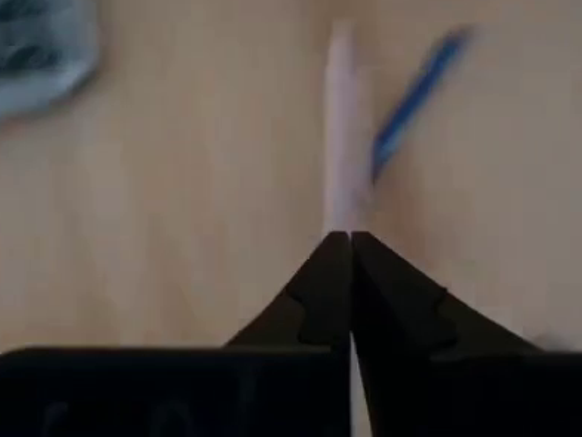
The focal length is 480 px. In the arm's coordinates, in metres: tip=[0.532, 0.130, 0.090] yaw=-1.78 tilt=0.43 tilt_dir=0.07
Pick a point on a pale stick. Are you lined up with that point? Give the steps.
Pale stick: pixel (341, 206)
Going straight down, the gripper lands at: (364, 234)
Offset right in the picture ≈ -0.010 m
Offset up in the picture ≈ 0.011 m
Picture right, in the arm's axes = (cos(yaw), sin(yaw)) = (cos(-1.78), sin(-1.78)) = (-0.208, -0.978)
Picture up, in the arm's axes = (-sin(yaw), cos(yaw)) = (0.978, -0.208)
Move = offset right * picture right + offset up * picture up = -0.010 * (-0.208, -0.978) + 0.011 * (0.978, -0.208) = (0.013, 0.007) m
Goal = tip + move = (0.532, 0.130) + (0.013, 0.007) = (0.545, 0.137) m
Distance to move = sqrt(0.013^2 + 0.007^2) = 0.015 m
Lined up (within 0.02 m)? 0.015 < 0.02, so yes
